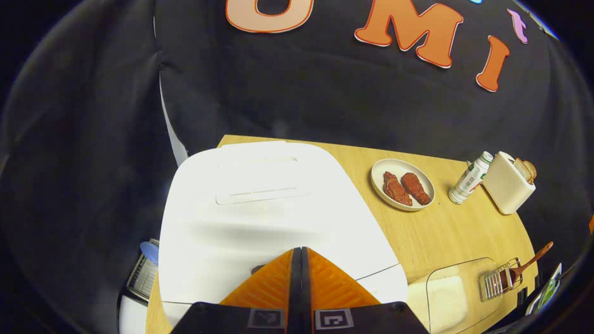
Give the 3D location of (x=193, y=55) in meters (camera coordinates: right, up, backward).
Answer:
(-0.385, 0.470, -0.576)

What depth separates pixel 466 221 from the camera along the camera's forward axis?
0.432m

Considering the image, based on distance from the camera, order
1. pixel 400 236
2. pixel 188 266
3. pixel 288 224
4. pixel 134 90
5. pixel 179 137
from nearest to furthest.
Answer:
pixel 188 266
pixel 288 224
pixel 400 236
pixel 134 90
pixel 179 137

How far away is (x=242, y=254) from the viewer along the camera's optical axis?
0.565 ft

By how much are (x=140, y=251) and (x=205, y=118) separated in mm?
781

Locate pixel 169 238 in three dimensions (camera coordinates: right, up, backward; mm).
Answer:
(-132, -83, -168)

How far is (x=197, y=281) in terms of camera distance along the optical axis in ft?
0.456

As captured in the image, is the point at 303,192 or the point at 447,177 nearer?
the point at 303,192

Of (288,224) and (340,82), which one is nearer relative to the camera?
(288,224)

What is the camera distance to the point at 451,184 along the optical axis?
571 mm

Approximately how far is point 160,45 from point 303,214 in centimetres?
83.8

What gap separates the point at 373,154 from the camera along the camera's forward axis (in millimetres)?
654

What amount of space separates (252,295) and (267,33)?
70.5 cm

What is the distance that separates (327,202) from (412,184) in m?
0.423

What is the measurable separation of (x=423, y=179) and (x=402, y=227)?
0.749 ft

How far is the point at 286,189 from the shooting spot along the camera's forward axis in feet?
0.810

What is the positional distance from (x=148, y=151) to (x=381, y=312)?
0.898 m

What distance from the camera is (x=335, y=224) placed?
8.18 inches

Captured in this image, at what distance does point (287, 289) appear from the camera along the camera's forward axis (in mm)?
92

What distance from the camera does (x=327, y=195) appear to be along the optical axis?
0.242m

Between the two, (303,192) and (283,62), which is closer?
(303,192)

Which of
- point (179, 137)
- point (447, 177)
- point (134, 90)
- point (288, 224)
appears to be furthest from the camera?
point (179, 137)

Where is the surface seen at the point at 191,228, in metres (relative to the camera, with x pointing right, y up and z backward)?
(-0.112, -0.073, -0.186)
